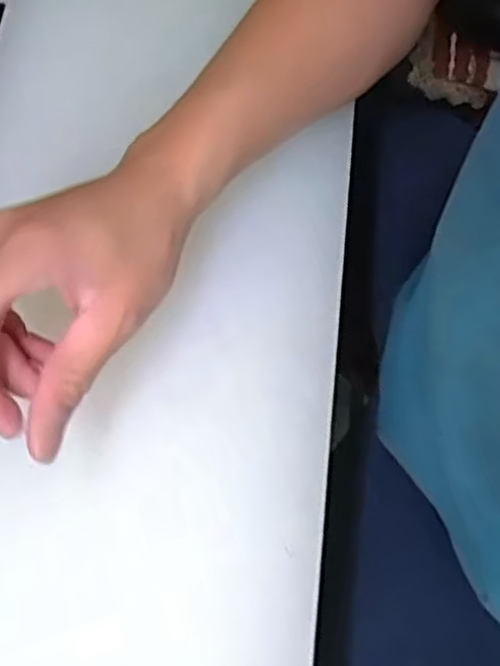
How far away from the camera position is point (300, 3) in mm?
379

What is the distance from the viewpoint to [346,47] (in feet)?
1.28

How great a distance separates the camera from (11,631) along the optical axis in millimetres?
405

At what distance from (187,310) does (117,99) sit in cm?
17.6

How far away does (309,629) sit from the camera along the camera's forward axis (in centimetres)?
40.1

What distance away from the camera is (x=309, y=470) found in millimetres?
417

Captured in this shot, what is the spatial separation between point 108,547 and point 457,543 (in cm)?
23.0

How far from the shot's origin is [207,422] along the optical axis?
0.43 m

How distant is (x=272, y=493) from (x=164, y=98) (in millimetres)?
288

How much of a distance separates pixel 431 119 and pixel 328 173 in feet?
0.96

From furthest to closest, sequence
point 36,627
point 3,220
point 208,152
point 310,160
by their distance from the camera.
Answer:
point 310,160 → point 36,627 → point 208,152 → point 3,220

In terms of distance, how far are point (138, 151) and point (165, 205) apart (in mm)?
43

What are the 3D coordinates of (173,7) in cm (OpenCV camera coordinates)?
(-5.6, -23.4, 49.4)

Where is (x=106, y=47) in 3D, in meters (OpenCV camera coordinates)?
(-0.101, -0.199, 0.485)

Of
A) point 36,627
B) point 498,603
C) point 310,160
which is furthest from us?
point 498,603

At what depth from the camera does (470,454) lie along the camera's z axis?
44.9 centimetres

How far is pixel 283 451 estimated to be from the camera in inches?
16.58

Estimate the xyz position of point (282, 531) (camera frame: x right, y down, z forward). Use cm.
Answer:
(1.7, 9.9, 41.1)

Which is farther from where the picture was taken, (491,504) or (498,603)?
(498,603)

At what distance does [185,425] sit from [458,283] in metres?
0.17

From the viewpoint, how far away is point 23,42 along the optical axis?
0.46m

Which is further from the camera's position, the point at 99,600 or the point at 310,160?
the point at 310,160

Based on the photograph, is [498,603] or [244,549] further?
[498,603]
